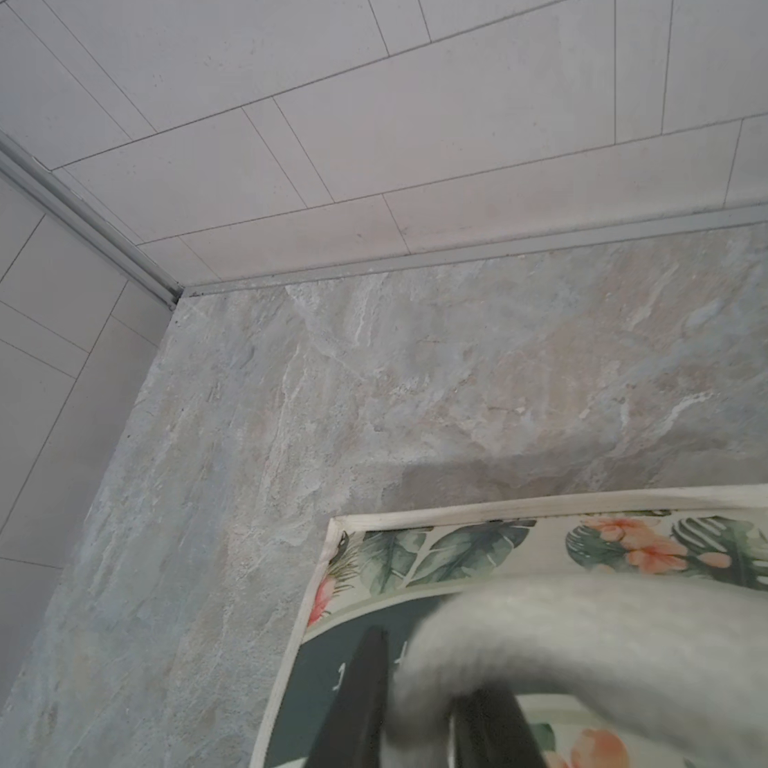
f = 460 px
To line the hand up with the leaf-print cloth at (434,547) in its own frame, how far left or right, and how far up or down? 0.004 meters right / 0.140 meters down
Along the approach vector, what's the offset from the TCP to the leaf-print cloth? 0.158 meters
